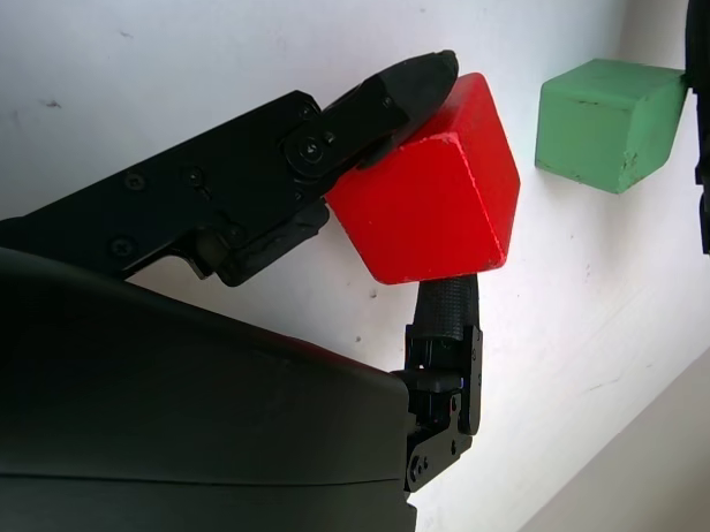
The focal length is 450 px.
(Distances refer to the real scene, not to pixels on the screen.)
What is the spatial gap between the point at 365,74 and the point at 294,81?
0.096ft

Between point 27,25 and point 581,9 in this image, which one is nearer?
point 27,25

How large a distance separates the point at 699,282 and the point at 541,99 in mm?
504

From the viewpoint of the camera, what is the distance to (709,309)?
668mm

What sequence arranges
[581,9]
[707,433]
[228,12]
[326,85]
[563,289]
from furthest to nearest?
[707,433]
[563,289]
[581,9]
[326,85]
[228,12]

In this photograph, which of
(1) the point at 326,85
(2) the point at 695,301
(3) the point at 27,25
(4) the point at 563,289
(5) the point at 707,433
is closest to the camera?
(3) the point at 27,25

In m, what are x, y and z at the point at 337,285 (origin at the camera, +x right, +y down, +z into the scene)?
(-0.008, 0.009, 0.204)

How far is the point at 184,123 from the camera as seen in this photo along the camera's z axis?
0.137 metres

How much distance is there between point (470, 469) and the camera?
1.276 feet

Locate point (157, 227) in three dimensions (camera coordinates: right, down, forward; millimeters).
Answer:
(-32, -6, 74)

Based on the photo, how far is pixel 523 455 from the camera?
456mm

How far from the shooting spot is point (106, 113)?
125 millimetres

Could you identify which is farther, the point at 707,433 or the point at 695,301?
the point at 707,433

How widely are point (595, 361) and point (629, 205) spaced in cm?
18.7

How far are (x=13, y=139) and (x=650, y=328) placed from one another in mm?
607

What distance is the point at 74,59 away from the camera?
116 mm

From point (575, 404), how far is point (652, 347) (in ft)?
0.568

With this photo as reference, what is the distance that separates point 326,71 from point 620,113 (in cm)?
13.2

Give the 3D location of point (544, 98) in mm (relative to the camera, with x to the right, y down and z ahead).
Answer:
(94, -83, 220)

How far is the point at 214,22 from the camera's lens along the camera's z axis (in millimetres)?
130

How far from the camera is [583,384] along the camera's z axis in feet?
1.541

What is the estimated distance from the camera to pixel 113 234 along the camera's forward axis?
7.0 cm

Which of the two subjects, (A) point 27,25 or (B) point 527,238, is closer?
(A) point 27,25
